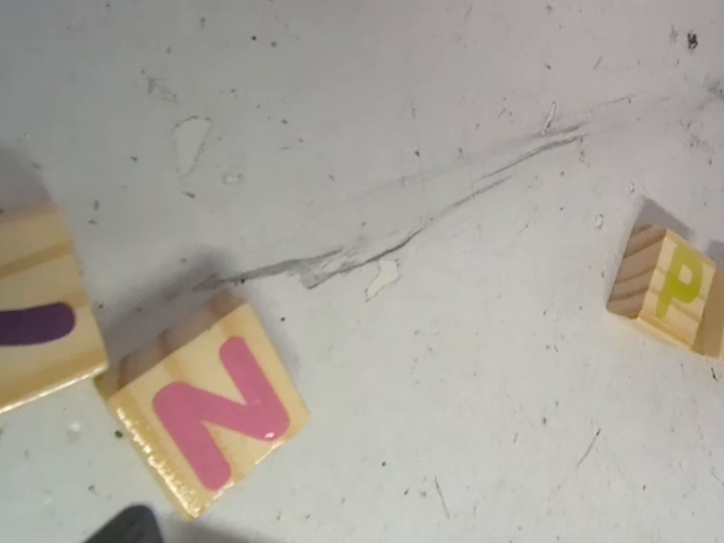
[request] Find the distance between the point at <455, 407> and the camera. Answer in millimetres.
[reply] around 207 mm
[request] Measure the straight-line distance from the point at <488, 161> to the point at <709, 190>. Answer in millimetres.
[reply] around 102 mm
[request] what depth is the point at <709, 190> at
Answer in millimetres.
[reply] around 246 mm
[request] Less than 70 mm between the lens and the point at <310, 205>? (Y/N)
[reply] N
